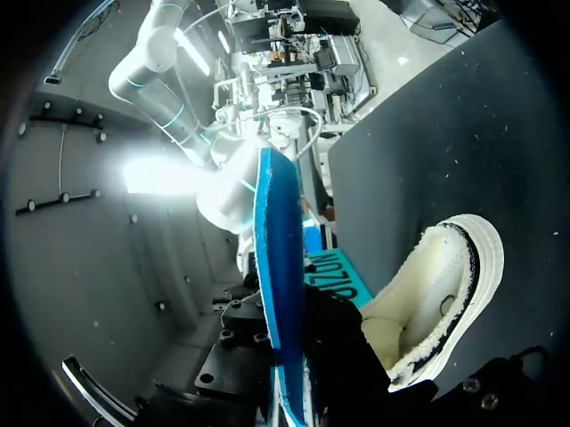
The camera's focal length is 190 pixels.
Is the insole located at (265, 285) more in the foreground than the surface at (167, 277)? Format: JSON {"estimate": true}
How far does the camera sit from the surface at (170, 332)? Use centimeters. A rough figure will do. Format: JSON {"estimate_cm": 249}
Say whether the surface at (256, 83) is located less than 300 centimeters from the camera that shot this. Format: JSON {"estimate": true}
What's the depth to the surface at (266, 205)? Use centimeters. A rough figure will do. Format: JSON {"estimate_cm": 6}
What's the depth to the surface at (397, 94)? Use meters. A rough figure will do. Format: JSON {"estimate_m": 0.17}
